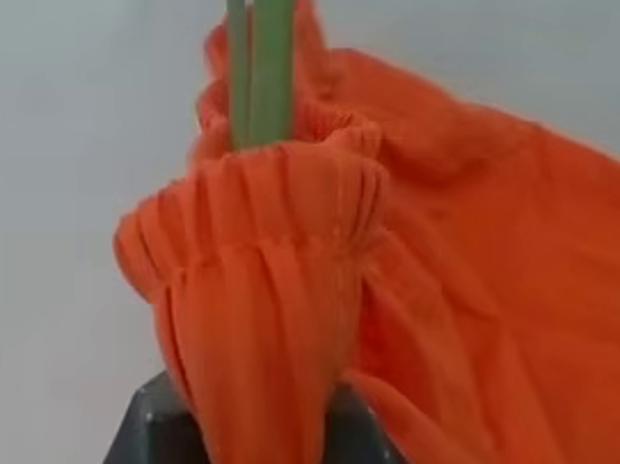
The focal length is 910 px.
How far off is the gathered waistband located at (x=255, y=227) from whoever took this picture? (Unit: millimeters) 73 millimeters
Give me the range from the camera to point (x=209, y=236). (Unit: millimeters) 73 millimeters
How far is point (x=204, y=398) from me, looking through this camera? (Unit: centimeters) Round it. 7 centimeters
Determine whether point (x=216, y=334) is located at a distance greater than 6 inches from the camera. no
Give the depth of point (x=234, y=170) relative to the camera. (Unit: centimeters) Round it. 7 centimeters
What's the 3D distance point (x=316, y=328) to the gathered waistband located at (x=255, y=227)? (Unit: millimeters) 9 millimeters
